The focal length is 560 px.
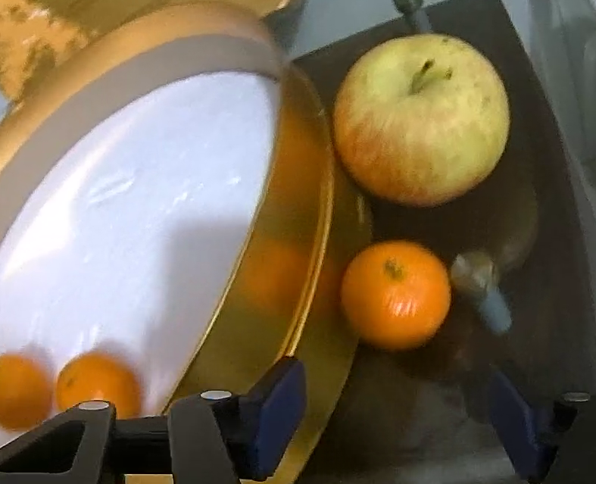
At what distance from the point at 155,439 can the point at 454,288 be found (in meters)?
0.19

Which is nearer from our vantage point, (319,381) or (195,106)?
(319,381)

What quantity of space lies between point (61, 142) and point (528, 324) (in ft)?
1.28

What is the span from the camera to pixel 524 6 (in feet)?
1.16

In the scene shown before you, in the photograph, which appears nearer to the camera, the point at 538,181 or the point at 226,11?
the point at 538,181

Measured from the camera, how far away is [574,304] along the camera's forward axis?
230 mm

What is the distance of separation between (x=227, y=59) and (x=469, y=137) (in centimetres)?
20.8

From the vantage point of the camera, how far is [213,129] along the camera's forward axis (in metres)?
0.36

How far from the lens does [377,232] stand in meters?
0.28

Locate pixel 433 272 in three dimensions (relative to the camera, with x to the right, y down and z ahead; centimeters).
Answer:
(5.3, 1.2, 21.9)

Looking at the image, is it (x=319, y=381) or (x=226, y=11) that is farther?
(x=226, y=11)

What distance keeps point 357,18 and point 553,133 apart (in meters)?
0.20

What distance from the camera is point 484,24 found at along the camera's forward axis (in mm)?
360

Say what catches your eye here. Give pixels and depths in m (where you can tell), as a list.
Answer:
- glass table [534,16]
- apple [422,120]: 0.219 m

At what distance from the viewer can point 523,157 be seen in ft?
0.94

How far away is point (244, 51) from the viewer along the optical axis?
346 millimetres

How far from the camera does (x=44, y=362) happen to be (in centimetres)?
33.6

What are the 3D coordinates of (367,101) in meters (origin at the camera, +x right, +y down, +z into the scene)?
(0.028, -0.058, 0.231)
